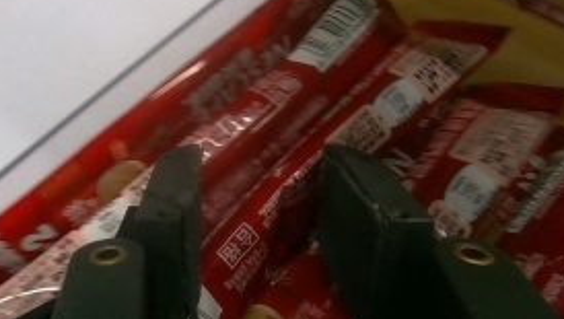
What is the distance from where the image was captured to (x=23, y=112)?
0.582 ft

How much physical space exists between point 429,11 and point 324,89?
42 millimetres

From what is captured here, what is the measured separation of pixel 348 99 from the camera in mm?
126

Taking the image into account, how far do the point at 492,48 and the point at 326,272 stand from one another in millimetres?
79

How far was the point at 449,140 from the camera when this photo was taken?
4.60 inches

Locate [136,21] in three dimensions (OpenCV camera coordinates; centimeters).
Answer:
(-7.4, -7.0, 21.8)

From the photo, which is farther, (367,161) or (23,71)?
(23,71)

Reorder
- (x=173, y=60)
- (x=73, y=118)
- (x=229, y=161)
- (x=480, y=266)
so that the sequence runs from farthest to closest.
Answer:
(x=173, y=60)
(x=73, y=118)
(x=229, y=161)
(x=480, y=266)

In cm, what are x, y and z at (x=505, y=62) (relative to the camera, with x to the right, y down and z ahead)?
(5.9, -2.6, 12.8)

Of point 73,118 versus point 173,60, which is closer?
point 73,118

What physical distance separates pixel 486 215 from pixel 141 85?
148 millimetres

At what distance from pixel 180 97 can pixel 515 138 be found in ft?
0.269

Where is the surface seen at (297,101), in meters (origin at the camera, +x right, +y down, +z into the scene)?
(0.004, -0.015, 0.120)

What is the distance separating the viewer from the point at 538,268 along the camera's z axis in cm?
10.1

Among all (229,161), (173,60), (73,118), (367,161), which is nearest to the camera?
(367,161)

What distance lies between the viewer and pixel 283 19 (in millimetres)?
127

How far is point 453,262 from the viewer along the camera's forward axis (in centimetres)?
6.7

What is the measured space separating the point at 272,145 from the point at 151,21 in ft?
0.456

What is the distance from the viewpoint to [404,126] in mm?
122

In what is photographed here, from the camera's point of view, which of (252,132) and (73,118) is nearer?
(252,132)

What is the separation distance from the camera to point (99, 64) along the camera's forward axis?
7.81 inches

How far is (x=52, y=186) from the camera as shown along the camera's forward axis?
94mm

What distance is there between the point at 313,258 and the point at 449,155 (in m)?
0.043
